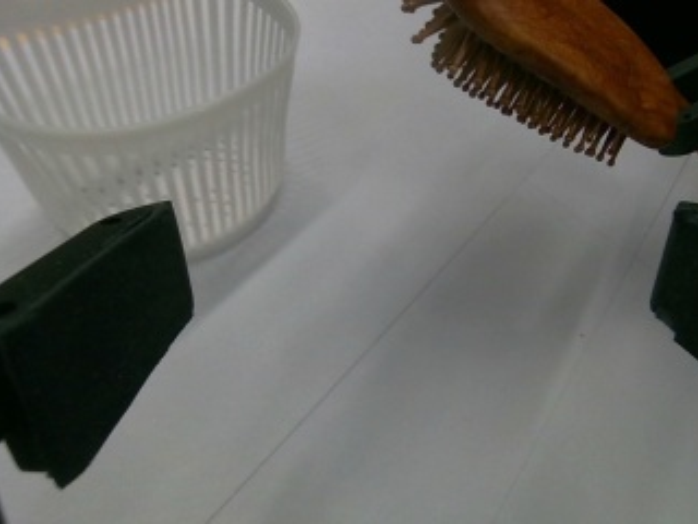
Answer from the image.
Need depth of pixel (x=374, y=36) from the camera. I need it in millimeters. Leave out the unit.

401

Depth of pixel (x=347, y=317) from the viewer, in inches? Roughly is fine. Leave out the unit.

10

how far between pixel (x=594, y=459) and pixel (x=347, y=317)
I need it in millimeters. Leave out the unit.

142

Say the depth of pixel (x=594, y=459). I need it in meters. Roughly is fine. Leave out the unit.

0.22

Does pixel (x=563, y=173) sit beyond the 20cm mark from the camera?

yes

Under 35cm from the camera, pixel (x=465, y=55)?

yes

